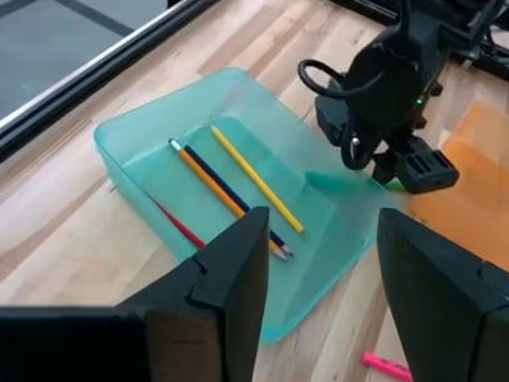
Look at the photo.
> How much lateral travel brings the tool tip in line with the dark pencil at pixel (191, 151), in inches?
That's 5.0in to the left.
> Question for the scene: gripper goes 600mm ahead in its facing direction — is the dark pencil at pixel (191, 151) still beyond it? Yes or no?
no
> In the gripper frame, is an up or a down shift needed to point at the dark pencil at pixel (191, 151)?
Shift down.
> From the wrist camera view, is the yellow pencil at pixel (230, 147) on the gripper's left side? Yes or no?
yes
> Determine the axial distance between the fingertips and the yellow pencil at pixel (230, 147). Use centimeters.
The yellow pencil at pixel (230, 147) is 36.2cm ahead.
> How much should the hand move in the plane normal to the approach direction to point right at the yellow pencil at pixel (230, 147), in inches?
Move 3.4in to the left and 3.9in down.
